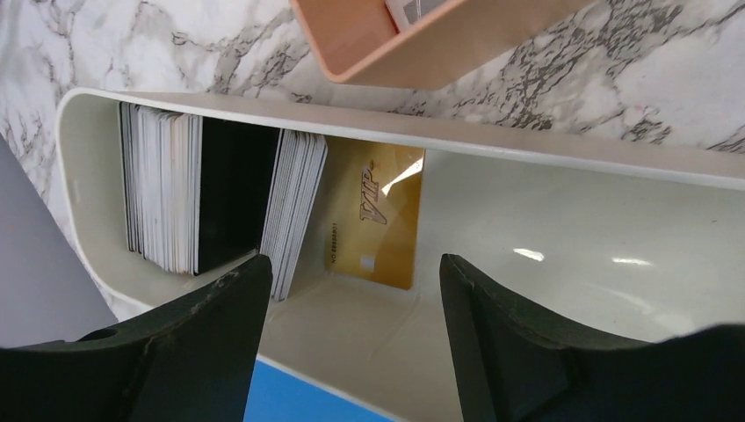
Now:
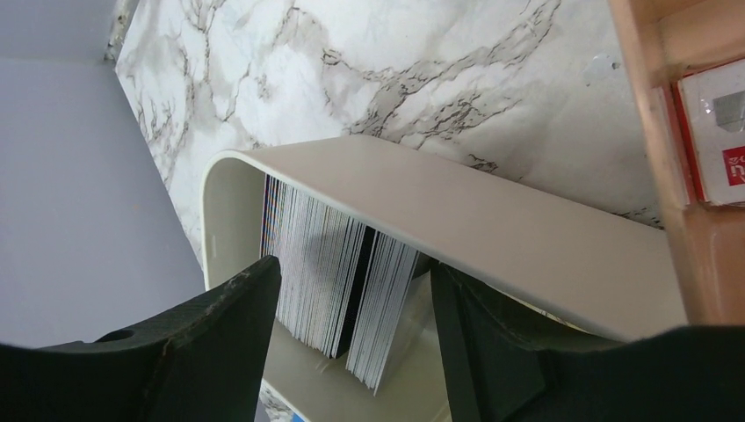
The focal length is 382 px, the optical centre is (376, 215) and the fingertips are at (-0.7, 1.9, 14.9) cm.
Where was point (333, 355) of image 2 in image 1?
[196, 272]
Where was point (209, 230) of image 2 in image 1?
[70, 176]
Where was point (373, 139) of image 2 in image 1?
[222, 95]
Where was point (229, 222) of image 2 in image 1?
[88, 167]
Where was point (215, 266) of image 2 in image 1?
[81, 210]
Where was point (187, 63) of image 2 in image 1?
[53, 69]
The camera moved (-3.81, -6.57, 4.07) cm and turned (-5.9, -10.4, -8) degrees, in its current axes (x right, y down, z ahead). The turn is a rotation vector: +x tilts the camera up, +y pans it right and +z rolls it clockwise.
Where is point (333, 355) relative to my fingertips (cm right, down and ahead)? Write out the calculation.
Same point in image 1: (196, 272)
Lens distortion: small
With the camera's turn undone = (196, 272) rotated by (5.9, 10.4, 8) degrees = (273, 211)
Parallax in y = 211 - 355 = -144 px
Pixels from centre = 211 - 215 = -4 px
Depth = (focal length · move down - pixels from centre · move ahead) / parallax = (382 · (-6.57) - (-4) · 4.07) / (-144) = (-2509.74 - (-16.28)) / (-144) = -2493.46 / (-144) = 17.3 cm
Right of the camera = (x - centre x) · depth / focal length = (333 - 376) · 17.3 / 382 = -1.9 cm
Down from the camera = (y - centre y) · depth / focal length = (355 - 215) · 17.3 / 382 = 6.3 cm
Offset = (right, down, depth) - fingertips = (-1.9, 6.3, 17.3) - (-0.7, 1.9, 14.9) = (-1.2, 4.4, 2.4) cm
Would the fingertips close on that exact spot? no
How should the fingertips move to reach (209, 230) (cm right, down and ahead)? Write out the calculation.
Same point in image 1: (70, 176)
Lens distortion: small
With the camera's turn undone = (70, 176) rotated by (5.9, 10.4, 8) degrees = (175, 109)
Parallax in y = 109 - 230 = -121 px
Pixels from centre = 109 - 215 = -106 px
Depth = (focal length · move down - pixels from centre · move ahead) / parallax = (382 · (-6.57) - (-106) · 4.07) / (-121) = (-2509.74 - (-431.42)) / (-121) = -2078.32 / (-121) = 17.2 cm
Right of the camera = (x - centre x) · depth / focal length = (209 - 376) · 17.2 / 382 = -7.5 cm
Down from the camera = (y - centre y) · depth / focal length = (230 - 215) · 17.2 / 382 = 0.7 cm
Offset = (right, down, depth) - fingertips = (-7.5, 0.7, 17.2) - (-0.7, 1.9, 14.9) = (-6.8, -1.2, 2.3) cm
Would the fingertips close on that exact spot? no
